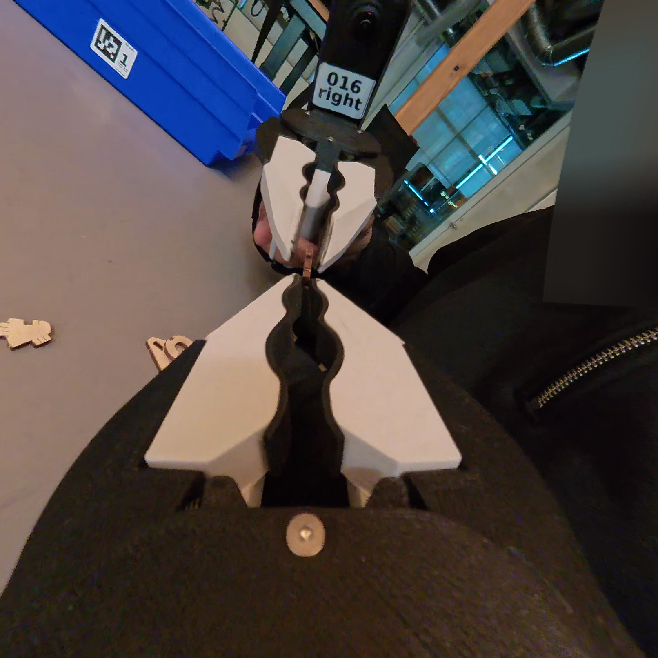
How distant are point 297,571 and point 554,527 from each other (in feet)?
0.142

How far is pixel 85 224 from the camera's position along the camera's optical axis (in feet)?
0.618

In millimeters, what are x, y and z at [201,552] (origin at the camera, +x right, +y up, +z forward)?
(-19, -32, 49)

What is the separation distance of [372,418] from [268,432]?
0.023 metres

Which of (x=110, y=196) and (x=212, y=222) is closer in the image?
(x=110, y=196)

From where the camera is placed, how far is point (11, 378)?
0.119 metres

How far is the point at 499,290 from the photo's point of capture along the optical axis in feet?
0.873

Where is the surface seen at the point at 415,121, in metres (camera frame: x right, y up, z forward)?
(0.646, 1.578, 2.438)

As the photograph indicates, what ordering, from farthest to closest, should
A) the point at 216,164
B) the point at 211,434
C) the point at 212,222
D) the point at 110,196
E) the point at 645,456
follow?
the point at 216,164 → the point at 212,222 → the point at 110,196 → the point at 645,456 → the point at 211,434

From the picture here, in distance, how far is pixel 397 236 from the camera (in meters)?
4.805

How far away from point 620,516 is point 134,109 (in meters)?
0.489

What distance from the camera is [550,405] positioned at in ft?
0.630

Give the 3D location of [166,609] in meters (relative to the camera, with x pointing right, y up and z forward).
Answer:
(-0.021, -0.036, 0.044)

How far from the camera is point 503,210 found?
3238mm

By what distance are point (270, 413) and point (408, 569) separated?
0.124 feet

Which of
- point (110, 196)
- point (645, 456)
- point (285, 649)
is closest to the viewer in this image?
point (285, 649)

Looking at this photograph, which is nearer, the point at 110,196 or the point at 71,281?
the point at 71,281

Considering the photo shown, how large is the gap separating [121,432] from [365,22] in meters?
0.244

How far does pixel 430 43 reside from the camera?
4.789 meters

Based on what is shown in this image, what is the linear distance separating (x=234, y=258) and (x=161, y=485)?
0.252 metres

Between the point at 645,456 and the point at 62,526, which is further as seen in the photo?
the point at 645,456

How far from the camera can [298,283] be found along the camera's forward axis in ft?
0.406

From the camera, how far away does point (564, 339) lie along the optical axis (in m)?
0.210
